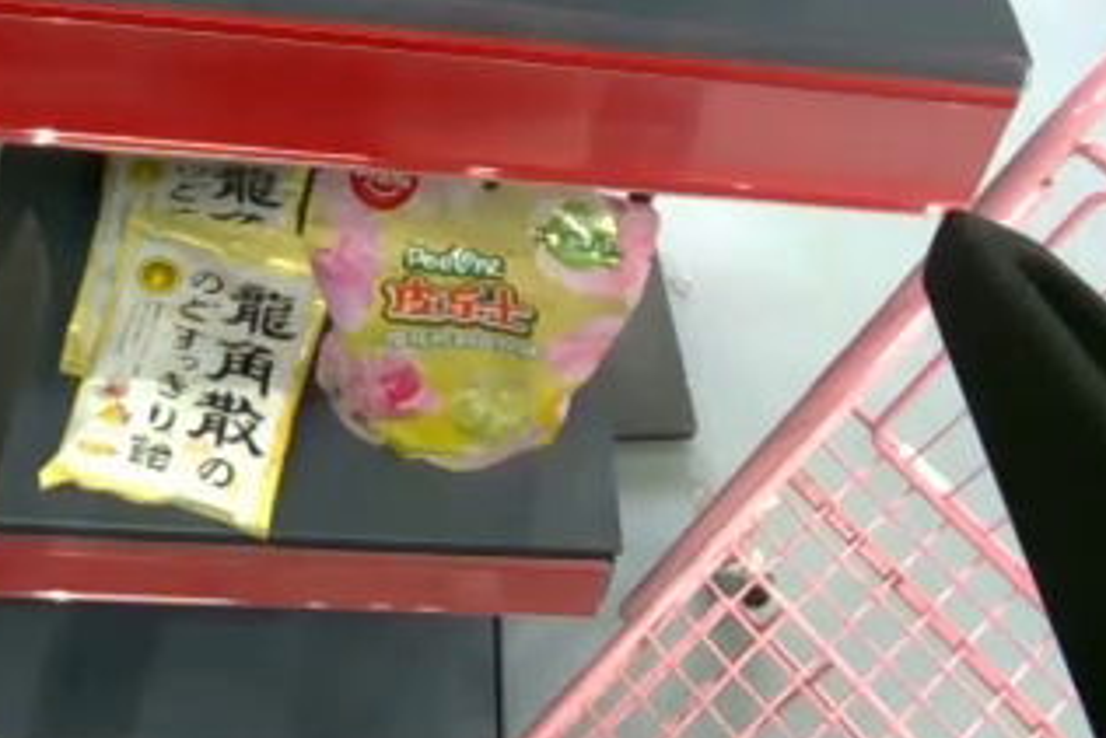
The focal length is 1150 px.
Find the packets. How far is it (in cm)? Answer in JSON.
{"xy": [204, 344], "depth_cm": 67.7}
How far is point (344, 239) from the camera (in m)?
0.58
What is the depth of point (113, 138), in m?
0.30
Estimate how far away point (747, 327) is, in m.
1.42
